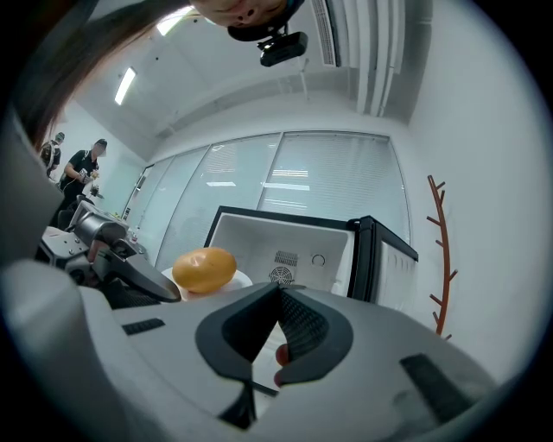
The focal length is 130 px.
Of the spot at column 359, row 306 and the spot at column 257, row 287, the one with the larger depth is the spot at column 257, row 287.
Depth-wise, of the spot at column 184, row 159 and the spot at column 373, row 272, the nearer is the spot at column 373, row 272.
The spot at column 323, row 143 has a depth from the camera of 104.5 cm.
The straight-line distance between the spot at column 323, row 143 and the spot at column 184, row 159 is 204.9 cm.
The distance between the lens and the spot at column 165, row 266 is 107.3 cm.
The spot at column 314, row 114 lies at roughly 117.8 cm from the camera.
